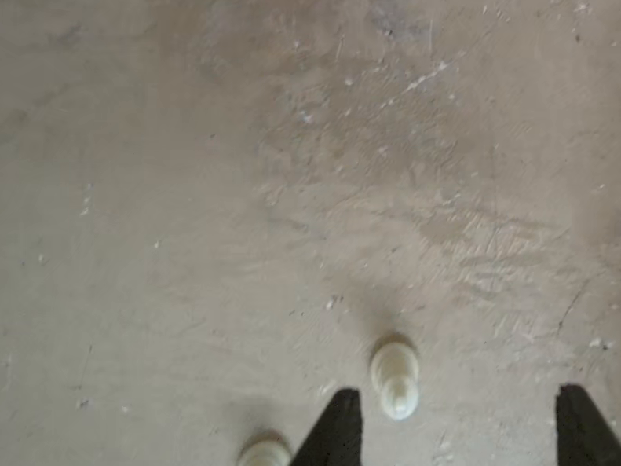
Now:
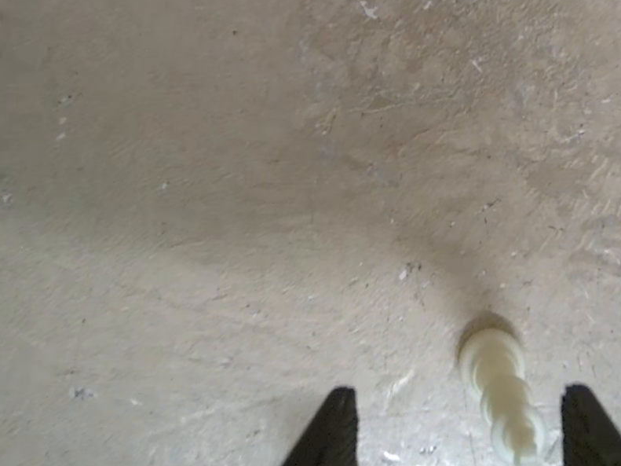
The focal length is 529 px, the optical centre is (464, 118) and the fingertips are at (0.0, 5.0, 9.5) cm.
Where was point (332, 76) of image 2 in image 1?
[280, 163]
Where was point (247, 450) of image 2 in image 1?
[209, 446]
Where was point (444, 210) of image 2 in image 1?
[360, 256]
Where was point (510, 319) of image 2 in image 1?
[409, 335]
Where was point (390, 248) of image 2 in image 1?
[320, 285]
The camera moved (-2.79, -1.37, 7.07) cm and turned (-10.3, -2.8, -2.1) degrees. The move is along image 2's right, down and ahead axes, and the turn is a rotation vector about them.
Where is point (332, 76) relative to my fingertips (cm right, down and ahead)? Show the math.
Same point in image 1: (280, 163)
Lens distortion: small
Without the rotation = (280, 163) rotated by (10.3, 2.8, 2.1) degrees = (308, 61)
Disparity in x = 308 - 332 = -24 px
Pixels from centre = 308 - 464 = -156 px
Depth = (focal length * move right - pixels from centre * move ahead) / disparity = (529 * (-2.79) - (-156) * 7.07) / (-24) = (-1475.91 - (-1102.92)) / (-24) = -372.99 / (-24) = 15.5 cm
Right of the camera = (x - centre x) * depth / focal length = (332 - 464) * 15.5 / 529 = -3.9 cm
Down from the camera = (y - centre y) * depth / focal length = (76 - 118) * 15.5 / 529 = -1.2 cm
From the fingertips = (right, down, depth) - fingertips = (-3.9, -1.2, 15.5) - (0.0, 5.0, 9.5) = (-3.9, -6.2, 6.0) cm
Between the fingers? no
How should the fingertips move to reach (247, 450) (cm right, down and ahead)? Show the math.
Same point in image 1: (209, 446)
Lens distortion: small
Without the rotation = (209, 446) rotated by (10.3, 2.8, 2.1) degrees = (251, 313)
Disparity in y = 313 - 450 = -137 px
Pixels from centre = 313 - 118 = 195 px
Depth = (focal length * move down - pixels from centre * move ahead) / disparity = (529 * (-1.37) - 195 * 7.07) / (-137) = (-724.73 - 1378.65) / (-137) = -2103.38 / (-137) = 15.4 cm
Right of the camera: about -6.3 cm
Down from the camera: about 9.1 cm
From the fingertips = (right, down, depth) - fingertips = (-6.3, 9.1, 15.4) - (0.0, 5.0, 9.5) = (-6.3, 4.1, 5.9) cm
Between the fingers? no
